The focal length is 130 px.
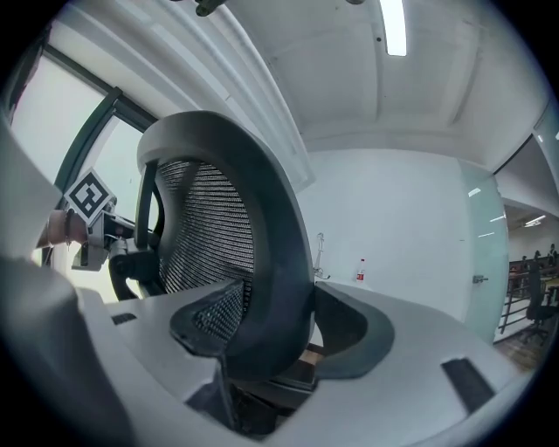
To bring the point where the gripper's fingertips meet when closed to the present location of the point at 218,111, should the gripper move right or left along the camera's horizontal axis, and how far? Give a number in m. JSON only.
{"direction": "left", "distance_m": 0.489}

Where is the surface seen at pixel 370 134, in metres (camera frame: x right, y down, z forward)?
(1.381, -1.293, 1.563)

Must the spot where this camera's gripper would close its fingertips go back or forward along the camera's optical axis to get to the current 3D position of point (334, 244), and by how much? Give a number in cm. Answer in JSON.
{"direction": "forward", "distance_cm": 121.2}

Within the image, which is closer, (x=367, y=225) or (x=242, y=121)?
(x=242, y=121)

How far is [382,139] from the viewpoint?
1472 millimetres

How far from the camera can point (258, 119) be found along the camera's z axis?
0.881 meters

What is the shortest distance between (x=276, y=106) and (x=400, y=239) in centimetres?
157.4

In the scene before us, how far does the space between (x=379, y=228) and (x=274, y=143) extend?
132.0 cm

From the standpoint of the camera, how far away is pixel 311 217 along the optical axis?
153.2cm

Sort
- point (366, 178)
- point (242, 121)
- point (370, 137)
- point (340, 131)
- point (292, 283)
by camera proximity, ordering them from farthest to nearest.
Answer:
point (340, 131) → point (370, 137) → point (366, 178) → point (242, 121) → point (292, 283)

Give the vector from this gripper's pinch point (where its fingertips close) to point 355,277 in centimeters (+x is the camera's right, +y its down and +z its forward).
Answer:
(73.9, 50.5, 101.8)

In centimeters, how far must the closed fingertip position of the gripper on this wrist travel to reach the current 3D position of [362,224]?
142.4

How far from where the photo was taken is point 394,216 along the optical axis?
1.101 meters

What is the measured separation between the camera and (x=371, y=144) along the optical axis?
1.525 m

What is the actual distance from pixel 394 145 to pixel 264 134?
1822 mm

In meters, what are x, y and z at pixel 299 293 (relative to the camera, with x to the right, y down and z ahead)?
(0.013, 0.049, 0.080)

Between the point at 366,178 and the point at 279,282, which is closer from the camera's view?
the point at 279,282

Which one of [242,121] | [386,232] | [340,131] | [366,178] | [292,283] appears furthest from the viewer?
[340,131]

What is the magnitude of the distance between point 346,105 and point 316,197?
1632 mm

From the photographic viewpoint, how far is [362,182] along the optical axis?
1351 mm

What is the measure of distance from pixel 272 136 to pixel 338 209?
39.75 inches

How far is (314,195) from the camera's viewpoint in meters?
1.590

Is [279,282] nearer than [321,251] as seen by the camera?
Yes

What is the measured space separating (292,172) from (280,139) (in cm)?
51.0

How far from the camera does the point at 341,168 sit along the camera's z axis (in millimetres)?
1513

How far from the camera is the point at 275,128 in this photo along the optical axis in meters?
1.010

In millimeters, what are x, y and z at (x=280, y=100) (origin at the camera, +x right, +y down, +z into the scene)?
(7, -805, 713)
